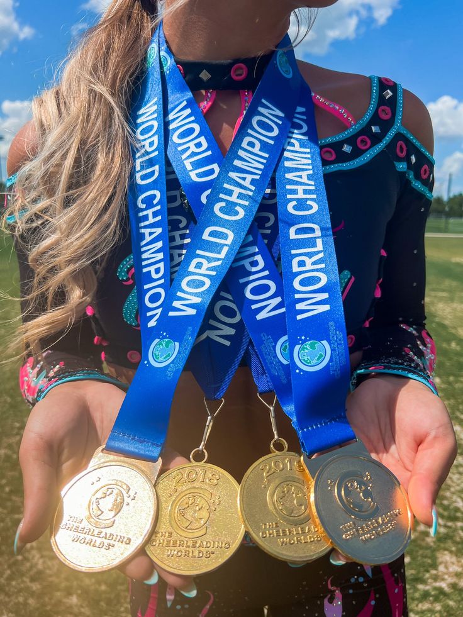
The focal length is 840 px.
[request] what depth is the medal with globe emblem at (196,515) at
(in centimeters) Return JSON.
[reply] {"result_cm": 65.4}
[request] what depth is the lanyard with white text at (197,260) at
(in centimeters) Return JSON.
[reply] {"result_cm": 72.8}
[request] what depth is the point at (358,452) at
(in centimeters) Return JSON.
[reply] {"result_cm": 67.6}
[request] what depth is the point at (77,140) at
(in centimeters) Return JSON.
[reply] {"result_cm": 74.7}
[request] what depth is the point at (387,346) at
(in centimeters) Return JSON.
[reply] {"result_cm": 78.3}
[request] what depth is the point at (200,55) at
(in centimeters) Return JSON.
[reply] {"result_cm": 75.6}
